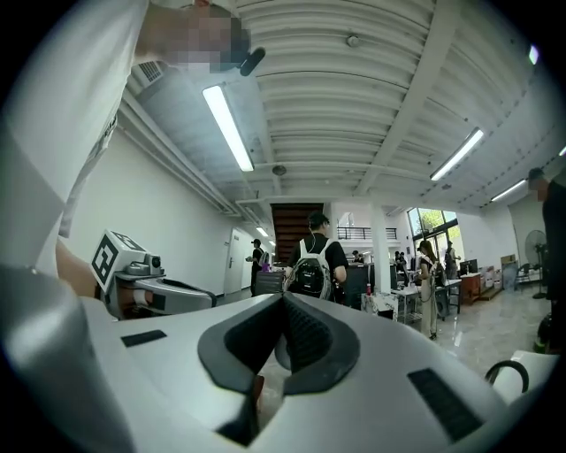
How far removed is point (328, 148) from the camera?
1.715m

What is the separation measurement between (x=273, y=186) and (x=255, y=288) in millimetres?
2114

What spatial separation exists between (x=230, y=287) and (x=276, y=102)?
13.791 ft

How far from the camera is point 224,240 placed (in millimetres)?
3466

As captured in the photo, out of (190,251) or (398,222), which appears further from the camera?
(398,222)

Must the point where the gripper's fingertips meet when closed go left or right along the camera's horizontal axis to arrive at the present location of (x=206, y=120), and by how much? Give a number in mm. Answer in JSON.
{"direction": "left", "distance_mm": 984}

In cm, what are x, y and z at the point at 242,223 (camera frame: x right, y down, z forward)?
(-138.3, -7.7, 439.5)

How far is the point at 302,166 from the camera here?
7.029 feet

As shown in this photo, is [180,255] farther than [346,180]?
No

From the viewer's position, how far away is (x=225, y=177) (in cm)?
248.8

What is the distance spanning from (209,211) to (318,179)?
2.491 metres

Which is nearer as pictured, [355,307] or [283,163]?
[283,163]

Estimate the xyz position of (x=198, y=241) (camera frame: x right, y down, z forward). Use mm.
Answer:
(-1760, 337, 2479)

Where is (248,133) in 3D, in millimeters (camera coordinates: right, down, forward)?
(-475, -1236, 1543)

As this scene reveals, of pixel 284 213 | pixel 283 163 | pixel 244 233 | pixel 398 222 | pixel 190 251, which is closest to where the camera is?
pixel 283 163

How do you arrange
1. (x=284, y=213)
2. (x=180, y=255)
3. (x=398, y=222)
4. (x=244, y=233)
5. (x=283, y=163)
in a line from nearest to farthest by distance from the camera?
(x=283, y=163)
(x=180, y=255)
(x=284, y=213)
(x=244, y=233)
(x=398, y=222)

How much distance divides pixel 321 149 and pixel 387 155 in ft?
3.087

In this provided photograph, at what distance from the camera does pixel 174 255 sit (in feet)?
6.056

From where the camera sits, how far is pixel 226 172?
91.70 inches

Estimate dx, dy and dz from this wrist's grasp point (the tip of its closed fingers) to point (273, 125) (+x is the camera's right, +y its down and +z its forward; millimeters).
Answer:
(-117, -1305, 1324)

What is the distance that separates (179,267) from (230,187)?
193.9 cm

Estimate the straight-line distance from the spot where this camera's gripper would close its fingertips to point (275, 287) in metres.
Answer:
2.504

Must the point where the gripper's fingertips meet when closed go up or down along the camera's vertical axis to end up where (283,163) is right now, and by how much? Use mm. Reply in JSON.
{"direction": "up", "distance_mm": 899}

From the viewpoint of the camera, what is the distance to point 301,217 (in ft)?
10.888

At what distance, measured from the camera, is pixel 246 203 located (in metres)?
3.279

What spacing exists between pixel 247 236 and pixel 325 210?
2.775 metres

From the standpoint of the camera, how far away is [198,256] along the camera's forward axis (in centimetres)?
244.7
